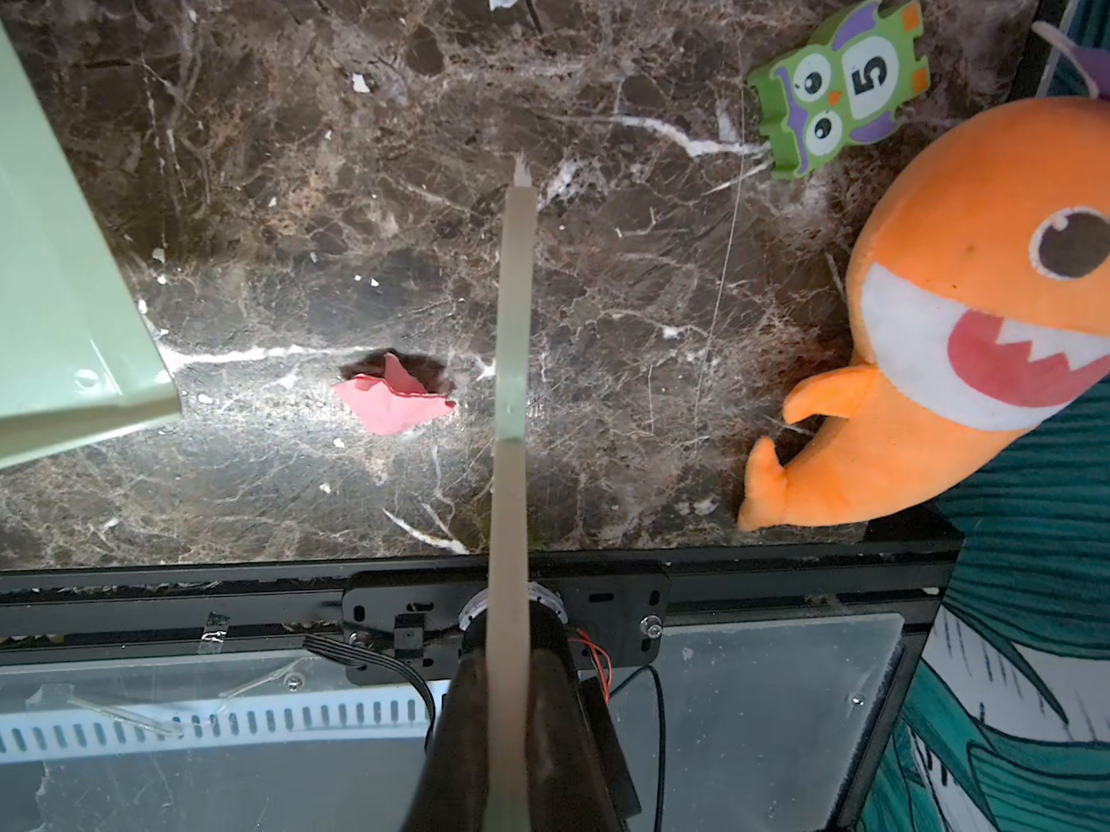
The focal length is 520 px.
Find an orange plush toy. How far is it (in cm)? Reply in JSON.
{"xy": [1036, 240], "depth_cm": 18.8}
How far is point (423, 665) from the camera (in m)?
0.31
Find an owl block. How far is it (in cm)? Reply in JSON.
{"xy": [831, 93], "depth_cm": 22.8}
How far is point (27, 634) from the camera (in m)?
0.29
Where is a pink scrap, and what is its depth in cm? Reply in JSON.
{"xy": [392, 402], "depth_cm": 24.9}
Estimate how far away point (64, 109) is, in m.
0.21
